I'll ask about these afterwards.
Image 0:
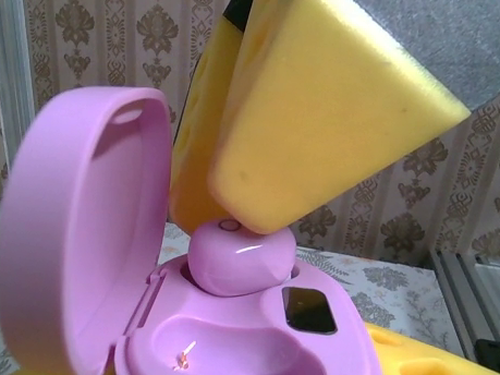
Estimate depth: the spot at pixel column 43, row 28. Approximately 68.6cm
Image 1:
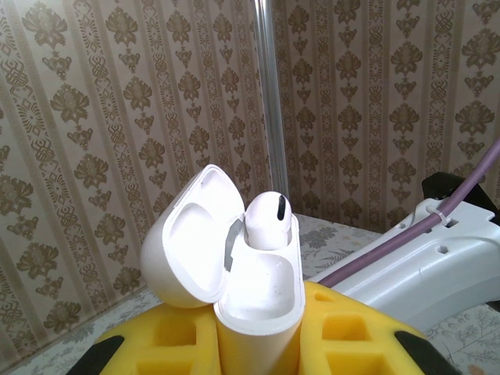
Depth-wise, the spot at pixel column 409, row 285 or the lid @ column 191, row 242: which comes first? The lid @ column 191, row 242
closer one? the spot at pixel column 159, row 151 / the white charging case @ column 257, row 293 The white charging case @ column 257, row 293
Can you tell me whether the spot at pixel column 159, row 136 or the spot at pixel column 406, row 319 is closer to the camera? The spot at pixel column 406, row 319
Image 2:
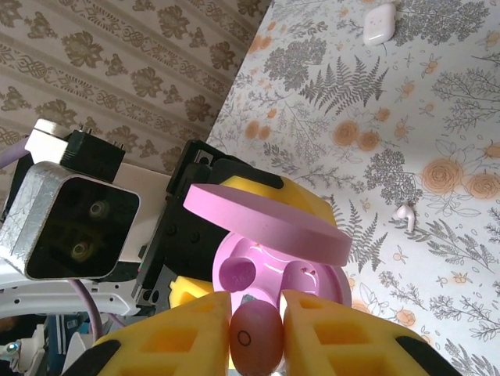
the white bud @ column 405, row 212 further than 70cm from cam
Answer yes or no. No
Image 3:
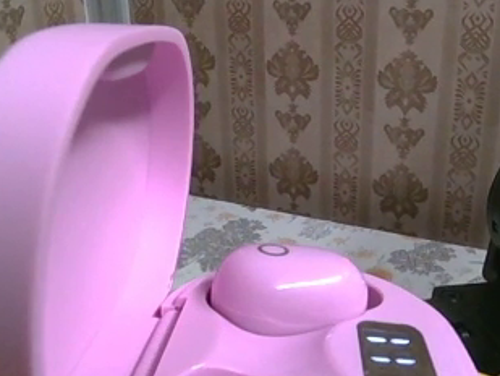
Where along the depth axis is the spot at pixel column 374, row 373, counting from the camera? Approximately 6.7cm
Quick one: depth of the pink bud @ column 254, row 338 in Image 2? Approximately 8.0cm
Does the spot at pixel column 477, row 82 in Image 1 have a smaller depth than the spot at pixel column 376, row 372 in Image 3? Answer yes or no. No
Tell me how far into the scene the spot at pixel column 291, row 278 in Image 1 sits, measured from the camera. Approximately 7.7cm
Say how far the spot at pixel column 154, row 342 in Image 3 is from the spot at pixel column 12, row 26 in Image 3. Approximately 72.8cm
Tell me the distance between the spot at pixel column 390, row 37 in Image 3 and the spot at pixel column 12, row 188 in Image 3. Approximately 69.0cm
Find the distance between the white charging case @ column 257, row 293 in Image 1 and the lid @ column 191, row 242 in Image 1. Approximately 2.1cm
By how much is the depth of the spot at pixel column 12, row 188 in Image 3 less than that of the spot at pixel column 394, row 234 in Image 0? 65.0cm
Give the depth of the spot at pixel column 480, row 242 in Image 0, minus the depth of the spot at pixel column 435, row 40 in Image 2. 28.4cm
